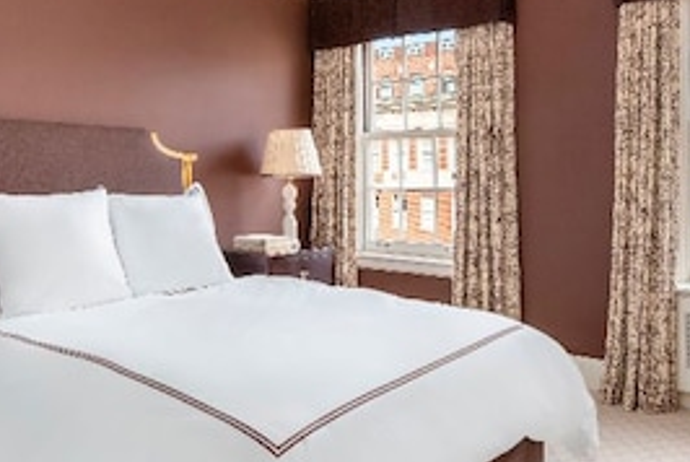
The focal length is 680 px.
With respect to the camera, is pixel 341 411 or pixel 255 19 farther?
pixel 255 19

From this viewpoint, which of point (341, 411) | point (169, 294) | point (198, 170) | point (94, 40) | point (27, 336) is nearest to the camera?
point (341, 411)

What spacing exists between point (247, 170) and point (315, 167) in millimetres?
534

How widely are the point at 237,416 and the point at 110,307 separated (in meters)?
1.37

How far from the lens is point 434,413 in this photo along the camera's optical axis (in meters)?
2.06

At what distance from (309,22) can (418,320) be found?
10.7 feet

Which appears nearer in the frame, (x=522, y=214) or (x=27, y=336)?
(x=27, y=336)

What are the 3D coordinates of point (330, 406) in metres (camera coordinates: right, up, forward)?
(-0.04, -0.45, 1.81)

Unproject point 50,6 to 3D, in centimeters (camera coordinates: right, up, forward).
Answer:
(-156, 119, 356)

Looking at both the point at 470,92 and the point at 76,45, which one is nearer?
the point at 76,45

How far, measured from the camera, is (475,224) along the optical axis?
4470 mm

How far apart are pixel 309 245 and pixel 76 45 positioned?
2.25 m

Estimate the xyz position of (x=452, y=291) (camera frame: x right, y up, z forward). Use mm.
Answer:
(720, -395, 4613)

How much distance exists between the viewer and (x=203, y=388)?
1851 millimetres

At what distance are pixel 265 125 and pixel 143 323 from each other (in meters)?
2.61

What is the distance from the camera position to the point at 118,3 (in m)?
3.87

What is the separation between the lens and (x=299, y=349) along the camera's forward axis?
7.17 ft

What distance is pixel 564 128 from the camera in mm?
4174

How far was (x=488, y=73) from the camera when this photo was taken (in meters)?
4.36

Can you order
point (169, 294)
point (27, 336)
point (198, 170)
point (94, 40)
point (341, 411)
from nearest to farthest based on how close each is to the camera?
point (341, 411), point (27, 336), point (169, 294), point (94, 40), point (198, 170)

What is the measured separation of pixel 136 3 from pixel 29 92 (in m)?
0.86

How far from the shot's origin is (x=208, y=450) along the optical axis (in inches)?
63.8

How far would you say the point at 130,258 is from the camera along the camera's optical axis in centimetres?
322
